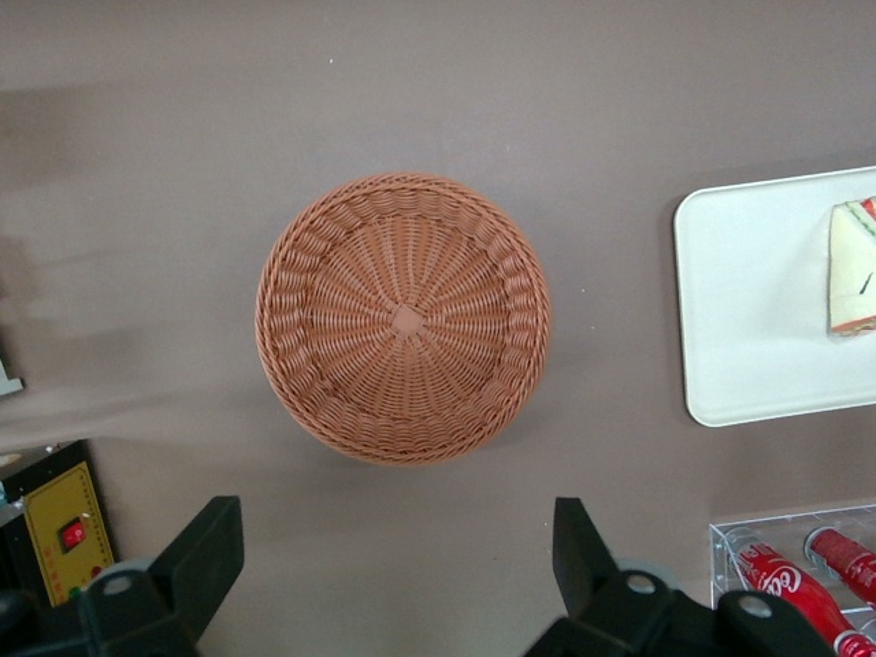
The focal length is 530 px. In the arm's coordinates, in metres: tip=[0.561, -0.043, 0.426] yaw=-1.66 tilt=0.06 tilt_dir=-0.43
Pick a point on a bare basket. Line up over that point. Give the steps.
Bare basket: at (403, 319)
Going straight down, the gripper lands at: (421, 342)
Gap right in the picture ≈ -0.018 m
Gap up in the picture ≈ 0.025 m
Picture right, in the arm's axes = (cos(yaw), sin(yaw)) = (cos(-1.66), sin(-1.66)) = (-0.089, -0.996)
Picture up, in the arm's axes = (-sin(yaw), cos(yaw)) = (0.996, -0.089)
Move = gap right × picture right + gap up × picture up = -0.018 × (-0.089, -0.996) + 0.025 × (0.996, -0.089) = (0.027, 0.016) m
Target = tip + move = (0.561, -0.043) + (0.027, 0.016) = (0.588, -0.027) m
Length of the move = √(0.027² + 0.016²) = 0.031 m
Lined up before the move (within 0.02 m)? 0.031 ≥ 0.02, so no
